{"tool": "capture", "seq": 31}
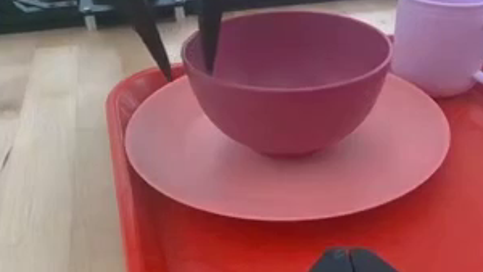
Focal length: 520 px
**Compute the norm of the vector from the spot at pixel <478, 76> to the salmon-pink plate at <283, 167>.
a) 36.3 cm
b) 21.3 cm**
b

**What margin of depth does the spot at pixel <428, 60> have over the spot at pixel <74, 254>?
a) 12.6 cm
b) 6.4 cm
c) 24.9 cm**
a

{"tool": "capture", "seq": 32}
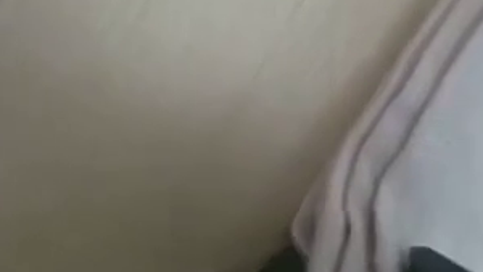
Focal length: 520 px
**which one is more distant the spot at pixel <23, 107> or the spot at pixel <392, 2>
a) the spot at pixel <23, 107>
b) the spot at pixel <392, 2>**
b

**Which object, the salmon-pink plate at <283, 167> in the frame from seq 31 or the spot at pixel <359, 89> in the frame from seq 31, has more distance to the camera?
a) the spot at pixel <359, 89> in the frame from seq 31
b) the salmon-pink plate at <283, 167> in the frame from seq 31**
b

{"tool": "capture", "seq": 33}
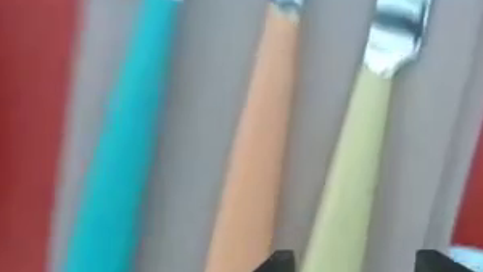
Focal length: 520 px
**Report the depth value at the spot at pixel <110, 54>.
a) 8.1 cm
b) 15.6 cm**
b

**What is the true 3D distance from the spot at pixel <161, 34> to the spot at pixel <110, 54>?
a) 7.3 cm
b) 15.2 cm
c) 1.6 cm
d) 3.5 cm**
c

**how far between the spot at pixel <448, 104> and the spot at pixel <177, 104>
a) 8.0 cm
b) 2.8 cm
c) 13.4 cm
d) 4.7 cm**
a

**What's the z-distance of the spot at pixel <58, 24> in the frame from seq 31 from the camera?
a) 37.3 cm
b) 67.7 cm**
b

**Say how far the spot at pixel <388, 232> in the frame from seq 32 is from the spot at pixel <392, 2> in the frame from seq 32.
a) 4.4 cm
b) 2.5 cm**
a

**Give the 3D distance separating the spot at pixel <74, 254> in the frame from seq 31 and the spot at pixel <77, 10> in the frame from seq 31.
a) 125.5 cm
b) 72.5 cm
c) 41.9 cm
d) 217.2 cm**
c

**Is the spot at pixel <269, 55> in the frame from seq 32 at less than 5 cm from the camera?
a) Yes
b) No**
b

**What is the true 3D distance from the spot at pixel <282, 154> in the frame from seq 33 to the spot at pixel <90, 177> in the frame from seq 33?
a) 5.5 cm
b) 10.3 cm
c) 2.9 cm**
a

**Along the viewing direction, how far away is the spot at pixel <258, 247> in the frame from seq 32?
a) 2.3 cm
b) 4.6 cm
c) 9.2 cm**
c

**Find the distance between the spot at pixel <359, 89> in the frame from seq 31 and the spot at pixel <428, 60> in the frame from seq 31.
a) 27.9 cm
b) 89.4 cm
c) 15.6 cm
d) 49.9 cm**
c

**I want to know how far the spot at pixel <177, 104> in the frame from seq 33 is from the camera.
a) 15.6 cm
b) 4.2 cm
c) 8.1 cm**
a

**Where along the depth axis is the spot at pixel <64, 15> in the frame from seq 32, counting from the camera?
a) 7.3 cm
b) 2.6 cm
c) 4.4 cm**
a

